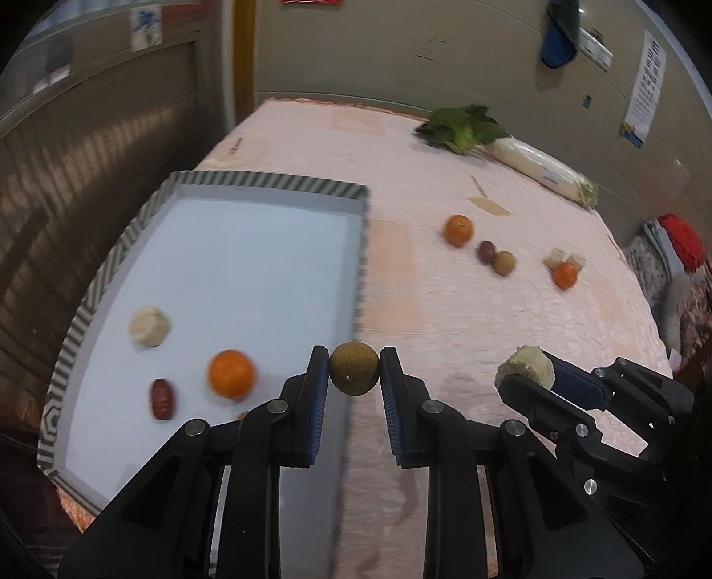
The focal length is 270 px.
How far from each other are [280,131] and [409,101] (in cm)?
45.1

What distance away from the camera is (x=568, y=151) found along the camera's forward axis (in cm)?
64.3

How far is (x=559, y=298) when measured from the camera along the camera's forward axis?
267mm

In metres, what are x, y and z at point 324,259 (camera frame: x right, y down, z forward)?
(-0.025, -0.028, 0.243)

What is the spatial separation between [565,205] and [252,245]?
598 mm

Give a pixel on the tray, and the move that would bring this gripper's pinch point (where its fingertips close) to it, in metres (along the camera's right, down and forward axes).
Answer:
(249, 184), offset (-0.108, -0.148, 0.130)

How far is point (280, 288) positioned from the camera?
219mm

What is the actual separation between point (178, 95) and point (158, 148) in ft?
0.400

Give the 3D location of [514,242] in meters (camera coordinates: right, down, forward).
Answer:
(0.214, -0.064, 0.313)

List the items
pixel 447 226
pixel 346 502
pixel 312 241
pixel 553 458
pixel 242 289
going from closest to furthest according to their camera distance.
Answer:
pixel 553 458
pixel 346 502
pixel 242 289
pixel 312 241
pixel 447 226

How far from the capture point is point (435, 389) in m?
0.189

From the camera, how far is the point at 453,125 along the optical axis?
40.6cm

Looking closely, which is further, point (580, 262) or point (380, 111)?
point (380, 111)

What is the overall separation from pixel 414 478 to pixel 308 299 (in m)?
0.156

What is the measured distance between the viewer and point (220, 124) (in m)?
0.562

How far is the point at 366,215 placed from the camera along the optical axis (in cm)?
23.4

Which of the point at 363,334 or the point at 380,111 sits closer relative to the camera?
the point at 363,334

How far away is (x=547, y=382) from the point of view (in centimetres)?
11.0
